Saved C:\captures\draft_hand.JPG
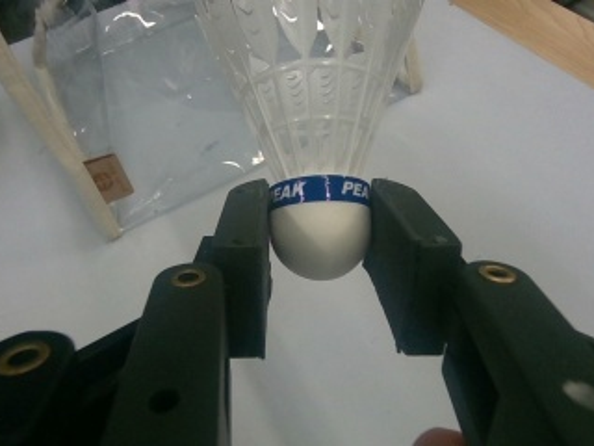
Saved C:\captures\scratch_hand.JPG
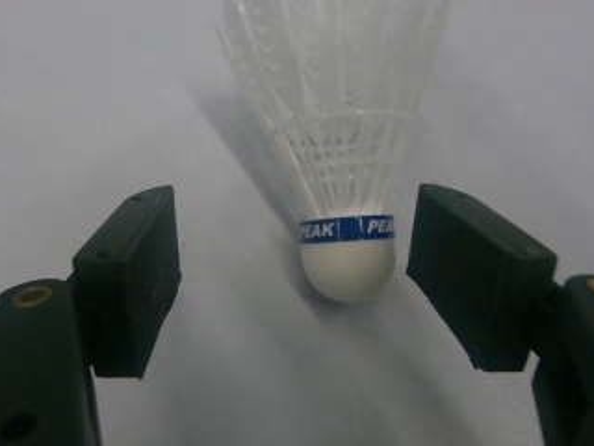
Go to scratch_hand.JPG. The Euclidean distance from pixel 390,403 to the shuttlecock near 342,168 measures 68 mm.
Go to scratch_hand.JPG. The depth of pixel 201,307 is 121 mm.
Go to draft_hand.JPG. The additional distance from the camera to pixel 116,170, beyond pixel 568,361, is 176 mm.
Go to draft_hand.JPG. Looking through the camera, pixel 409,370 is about 207 mm away.
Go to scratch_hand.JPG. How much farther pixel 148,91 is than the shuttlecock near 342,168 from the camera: 40 mm.
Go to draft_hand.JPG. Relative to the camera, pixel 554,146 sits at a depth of 274 mm.
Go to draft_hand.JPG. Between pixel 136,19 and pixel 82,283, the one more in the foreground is pixel 82,283.
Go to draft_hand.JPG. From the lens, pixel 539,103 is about 295 mm away.
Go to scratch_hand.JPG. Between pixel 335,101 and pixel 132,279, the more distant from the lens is pixel 335,101.
